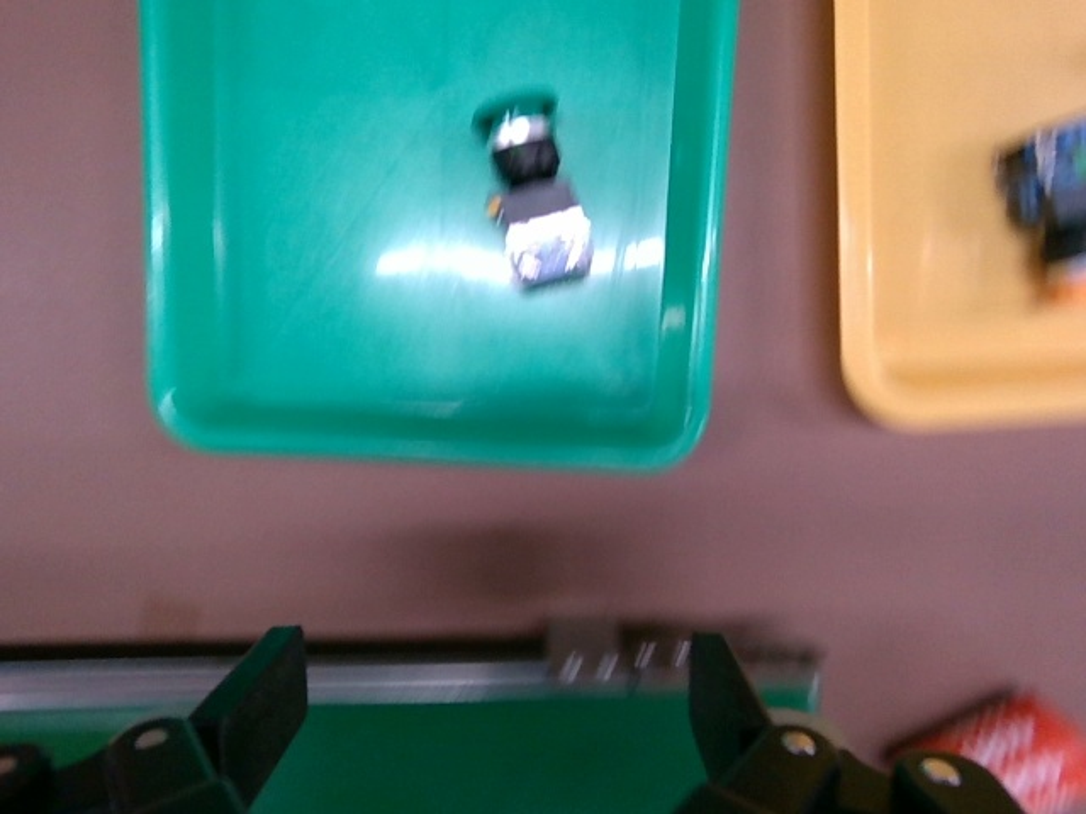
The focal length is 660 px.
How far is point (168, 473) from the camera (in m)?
0.32
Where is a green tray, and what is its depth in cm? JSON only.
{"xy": [423, 433], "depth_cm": 30.3}
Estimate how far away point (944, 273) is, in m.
0.31
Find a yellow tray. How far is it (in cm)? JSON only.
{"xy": [917, 401], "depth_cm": 29.7}
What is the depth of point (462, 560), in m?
0.33
